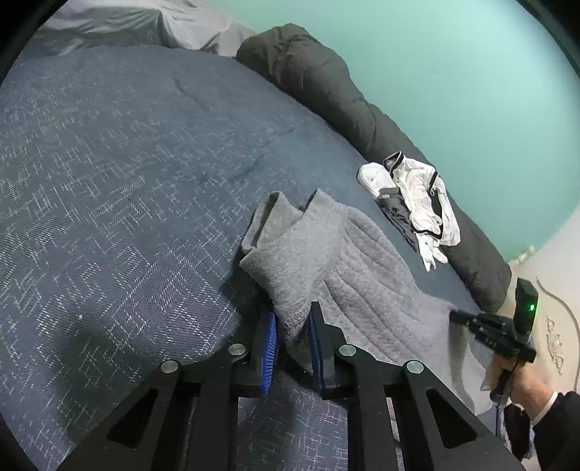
depth of point (476,289) = 33.2 inches
nearest to cam (point (313,117)|point (112,318)) = point (112,318)
viewer distance to point (424,94) = 28.4 inches
point (223,327) depth estimate = 4.8 inches
point (335,141) or point (397,268) farther away = point (335,141)
